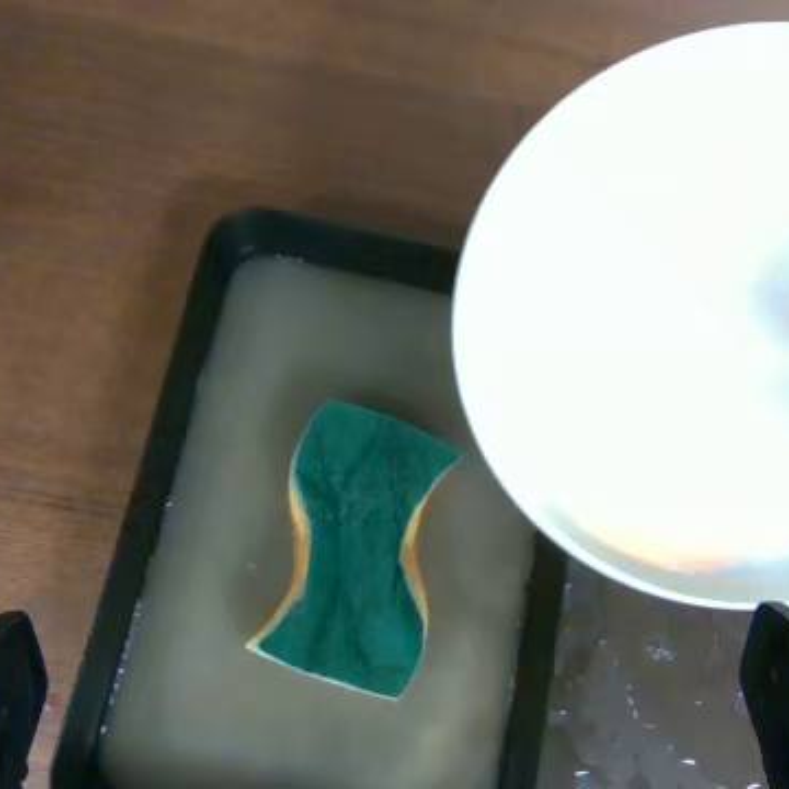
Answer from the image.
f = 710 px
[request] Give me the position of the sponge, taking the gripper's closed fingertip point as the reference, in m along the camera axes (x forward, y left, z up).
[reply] [0.196, 0.021, -0.061]
